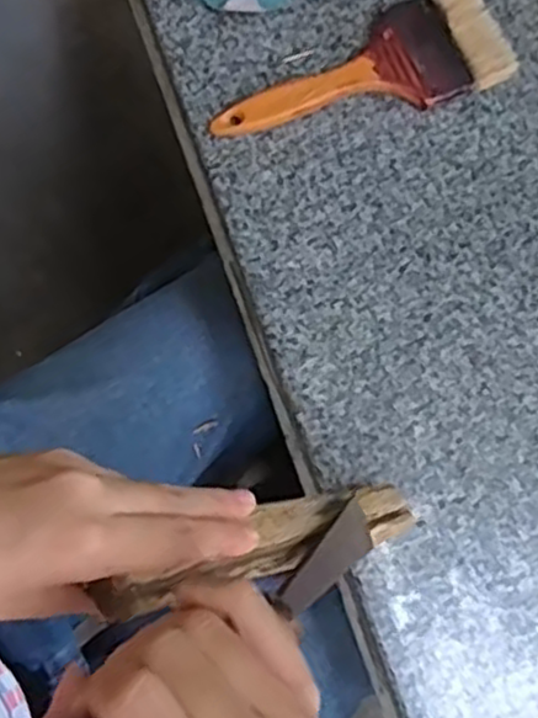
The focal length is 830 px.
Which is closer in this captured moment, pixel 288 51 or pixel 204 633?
pixel 204 633

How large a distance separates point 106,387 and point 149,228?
570 mm

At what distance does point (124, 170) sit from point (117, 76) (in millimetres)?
124

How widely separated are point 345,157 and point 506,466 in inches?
7.95

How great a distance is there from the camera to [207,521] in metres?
0.331

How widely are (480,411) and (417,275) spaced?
86 mm

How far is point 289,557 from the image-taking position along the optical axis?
36.8cm

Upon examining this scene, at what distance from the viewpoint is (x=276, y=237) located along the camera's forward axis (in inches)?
19.19

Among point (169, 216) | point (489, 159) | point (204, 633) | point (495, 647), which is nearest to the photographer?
point (204, 633)

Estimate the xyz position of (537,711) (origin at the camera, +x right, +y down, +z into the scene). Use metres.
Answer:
(0.140, 0.185, 0.462)

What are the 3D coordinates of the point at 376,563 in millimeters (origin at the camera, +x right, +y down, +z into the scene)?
(57, 110, 463)

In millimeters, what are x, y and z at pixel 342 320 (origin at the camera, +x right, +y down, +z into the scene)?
(41, -23, 484)

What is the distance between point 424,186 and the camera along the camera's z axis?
501mm

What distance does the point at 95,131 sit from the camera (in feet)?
3.479

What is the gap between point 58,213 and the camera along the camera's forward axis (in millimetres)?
1070

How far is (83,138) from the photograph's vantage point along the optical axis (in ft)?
3.485

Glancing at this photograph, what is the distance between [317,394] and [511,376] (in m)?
0.113

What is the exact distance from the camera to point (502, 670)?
461 mm

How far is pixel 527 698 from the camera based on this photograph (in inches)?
18.14

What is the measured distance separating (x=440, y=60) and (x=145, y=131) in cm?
61.8

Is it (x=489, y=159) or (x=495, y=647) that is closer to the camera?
(x=495, y=647)

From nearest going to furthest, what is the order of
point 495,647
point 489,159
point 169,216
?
point 495,647, point 489,159, point 169,216

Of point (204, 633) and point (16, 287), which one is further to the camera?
point (16, 287)
